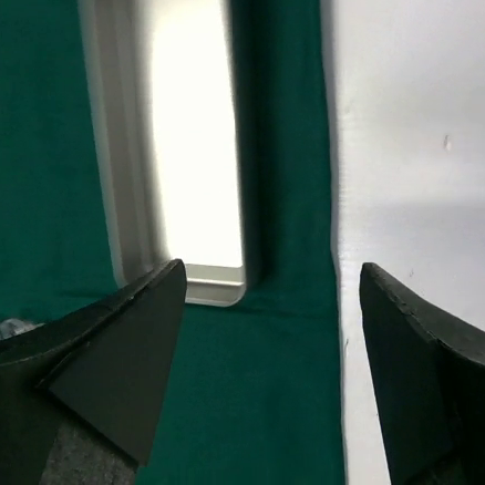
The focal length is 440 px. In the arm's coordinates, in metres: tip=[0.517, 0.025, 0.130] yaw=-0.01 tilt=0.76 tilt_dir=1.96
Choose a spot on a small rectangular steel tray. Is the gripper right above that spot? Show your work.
Small rectangular steel tray: pixel (155, 17)
Going straight down, the gripper lands at: (341, 218)
Gap right in the image ≈ -0.111 m
Gap up in the image ≈ 0.114 m
Image right, in the arm's axes = (cos(yaw), sin(yaw)) = (cos(-0.01), sin(-0.01)) = (1.000, -0.010)
Image up, in the arm's axes = (-sin(yaw), cos(yaw)) = (0.010, 1.000)
Move = gap right × image right + gap up × image up = -0.111 × (1.000, -0.010) + 0.114 × (0.010, 1.000) = (-0.110, 0.115) m
Target = tip + move = (0.517, 0.025) + (-0.110, 0.115) = (0.407, 0.140) m
Length of the move = √((-0.110)² + 0.115²) = 0.159 m
Lined up (within 0.02 m)? 0.159 ≥ 0.02, so no
